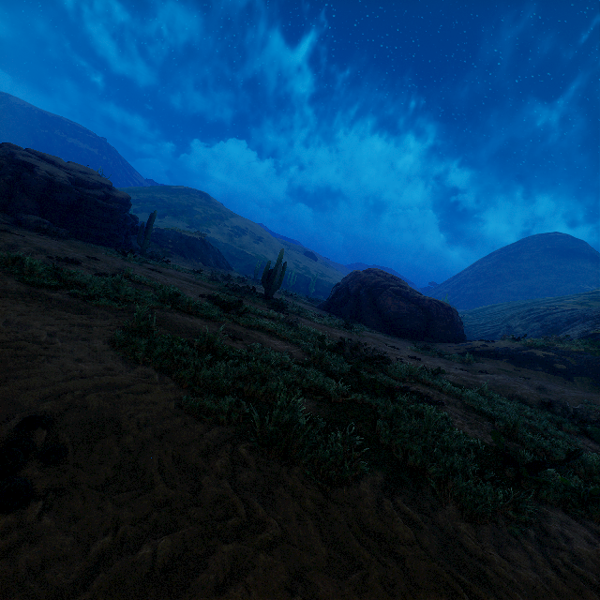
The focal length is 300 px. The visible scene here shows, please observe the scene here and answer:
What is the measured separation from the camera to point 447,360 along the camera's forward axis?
14914 mm

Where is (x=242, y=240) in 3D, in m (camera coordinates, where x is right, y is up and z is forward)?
(-14.03, 14.49, 73.00)

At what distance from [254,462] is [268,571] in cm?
89

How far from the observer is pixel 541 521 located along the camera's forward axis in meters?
2.90

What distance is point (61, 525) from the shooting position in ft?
4.85

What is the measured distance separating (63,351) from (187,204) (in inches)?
3091

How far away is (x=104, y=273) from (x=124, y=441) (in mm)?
8416

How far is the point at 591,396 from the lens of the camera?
39.0 feet

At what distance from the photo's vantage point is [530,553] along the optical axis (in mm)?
2400

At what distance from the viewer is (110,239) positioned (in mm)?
20203

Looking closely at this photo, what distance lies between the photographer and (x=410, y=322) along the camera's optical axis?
20188 mm

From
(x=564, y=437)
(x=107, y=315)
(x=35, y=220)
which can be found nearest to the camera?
(x=107, y=315)

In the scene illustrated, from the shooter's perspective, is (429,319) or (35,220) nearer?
(35,220)

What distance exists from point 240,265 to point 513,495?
6167 cm

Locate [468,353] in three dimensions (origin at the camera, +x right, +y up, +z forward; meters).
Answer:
(8.43, -2.70, 15.03)

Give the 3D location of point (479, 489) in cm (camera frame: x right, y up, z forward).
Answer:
(180, -191, 302)

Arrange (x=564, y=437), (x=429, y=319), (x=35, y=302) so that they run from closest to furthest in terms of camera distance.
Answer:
(x=35, y=302) → (x=564, y=437) → (x=429, y=319)

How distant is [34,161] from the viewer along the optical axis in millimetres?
17984

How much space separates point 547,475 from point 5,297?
812 cm

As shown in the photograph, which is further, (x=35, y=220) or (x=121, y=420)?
(x=35, y=220)

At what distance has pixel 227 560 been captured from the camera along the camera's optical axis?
5.05 feet

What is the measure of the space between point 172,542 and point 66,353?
104 inches
